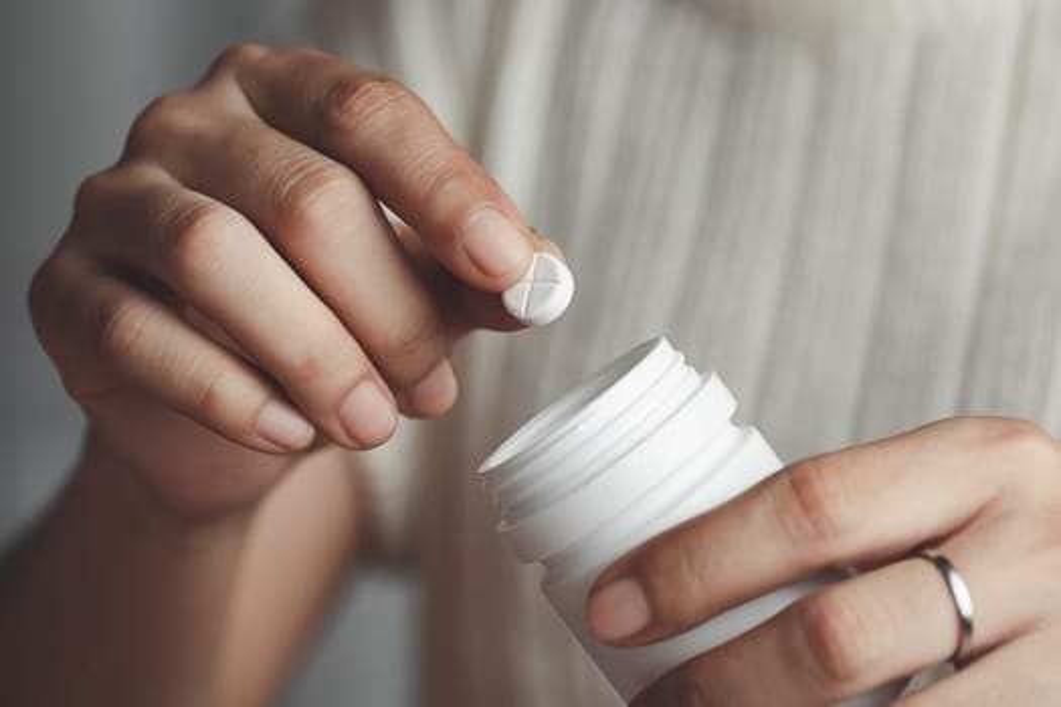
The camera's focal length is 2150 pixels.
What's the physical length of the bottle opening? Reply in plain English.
Best guess, 3.8 cm.
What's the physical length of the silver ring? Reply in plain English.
Best guess, 1.8 cm.
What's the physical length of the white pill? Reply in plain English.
Best guess, 1.2 cm.
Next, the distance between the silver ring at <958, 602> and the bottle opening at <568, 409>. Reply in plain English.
My estimate is 7.2 cm.
